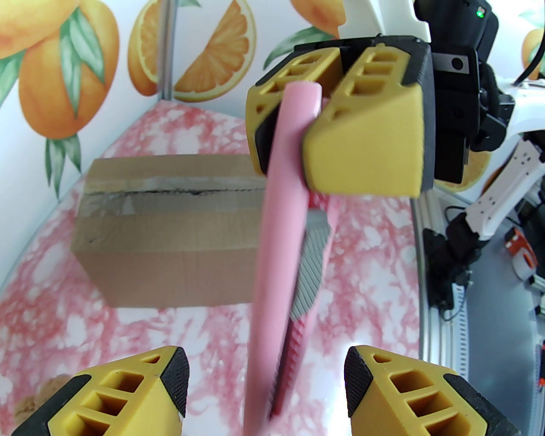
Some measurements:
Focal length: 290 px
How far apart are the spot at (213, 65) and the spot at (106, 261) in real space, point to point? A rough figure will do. It comes to 24 in.
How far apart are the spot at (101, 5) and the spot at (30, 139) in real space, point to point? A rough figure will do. It comes to 11 in.
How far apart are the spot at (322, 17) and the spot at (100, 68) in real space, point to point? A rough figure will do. It comes to 19 in.
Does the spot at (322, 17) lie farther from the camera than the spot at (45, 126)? Yes.
